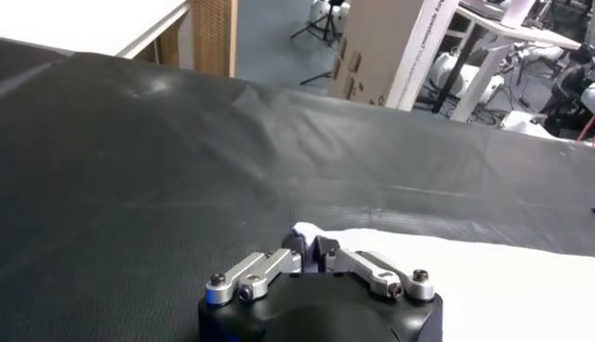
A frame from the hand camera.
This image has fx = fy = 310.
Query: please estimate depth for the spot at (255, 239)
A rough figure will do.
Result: Roughly 22 centimeters from the viewpoint.
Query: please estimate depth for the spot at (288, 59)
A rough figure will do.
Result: Roughly 261 centimeters from the viewpoint.
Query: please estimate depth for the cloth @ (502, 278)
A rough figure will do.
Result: Roughly 24 centimeters from the viewpoint.
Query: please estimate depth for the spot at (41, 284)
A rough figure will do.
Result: Roughly 17 centimeters from the viewpoint.
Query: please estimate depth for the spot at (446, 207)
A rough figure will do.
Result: Roughly 29 centimeters from the viewpoint.
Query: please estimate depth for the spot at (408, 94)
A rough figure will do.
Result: Roughly 108 centimeters from the viewpoint.
